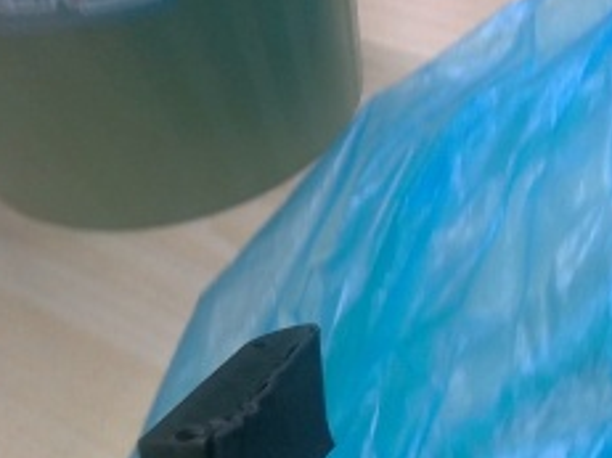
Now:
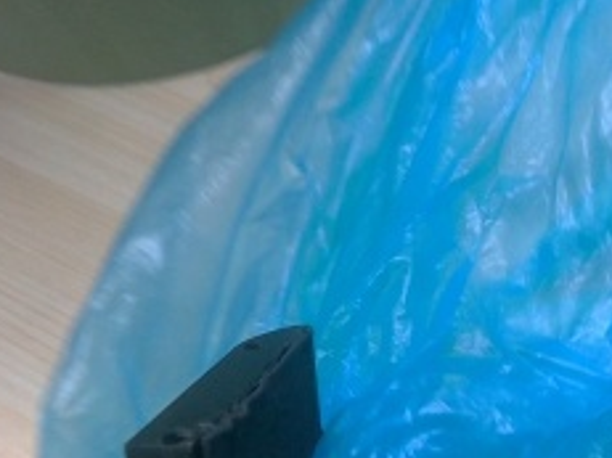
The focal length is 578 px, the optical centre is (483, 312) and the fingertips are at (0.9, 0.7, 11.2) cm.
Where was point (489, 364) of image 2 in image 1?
out of view
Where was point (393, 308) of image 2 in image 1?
[362, 447]
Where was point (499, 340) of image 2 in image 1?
out of view
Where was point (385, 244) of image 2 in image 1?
[359, 379]
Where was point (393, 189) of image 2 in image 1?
[367, 328]
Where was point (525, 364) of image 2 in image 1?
out of view
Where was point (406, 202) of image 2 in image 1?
[379, 341]
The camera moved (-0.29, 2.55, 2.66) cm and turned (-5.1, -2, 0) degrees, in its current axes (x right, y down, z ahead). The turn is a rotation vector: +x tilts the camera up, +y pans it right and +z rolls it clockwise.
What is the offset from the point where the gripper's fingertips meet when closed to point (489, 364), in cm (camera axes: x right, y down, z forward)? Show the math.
Match in image 1: out of view, so can't triangulate
Depth by eye ≈ 14.0 cm
Right of the camera = (x − centre x) × depth ÷ focal length = (489 − 483) × 14.0 ÷ 578 = 0.1 cm
Down from the camera = (y − centre y) × depth ÷ focal length = (364 − 312) × 14.0 ÷ 578 = 1.3 cm
Offset = (right, down, depth) − fingertips = (0.1, 1.3, 14.0) − (0.9, 0.7, 11.2) = (-0.8, 0.6, 2.8) cm
Between the fingers? no
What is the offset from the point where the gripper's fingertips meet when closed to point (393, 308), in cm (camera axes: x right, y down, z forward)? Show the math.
Match in image 1: (362, 447)
Lens distortion: small
Corrected for the turn = (362, 447) rotated by (5.1, 2, 0) degrees = (385, 393)
Parallax in y = 393 − 308 = 85 px
Pixels from centre = 393 − 312 = 81 px
Depth = (focal length × move down − pixels from centre × move ahead) ÷ parallax = (578 × 2.55 − 81 × 2.66) ÷ 85 = (1473.9 − 215.46) ÷ 85 = 1258.44 ÷ 85 = 14.8 cm
Right of the camera = (x − centre x) × depth ÷ focal length = (393 − 483) × 14.8 ÷ 578 = -2.3 cm
Down from the camera = (y − centre y) × depth ÷ focal length = (308 − 312) × 14.8 ÷ 578 = -0.1 cm
Offset = (right, down, depth) − fingertips = (-2.3, -0.1, 14.8) − (0.9, 0.7, 11.2) = (-3.2, -0.8, 3.6) cm
Between the fingers? no
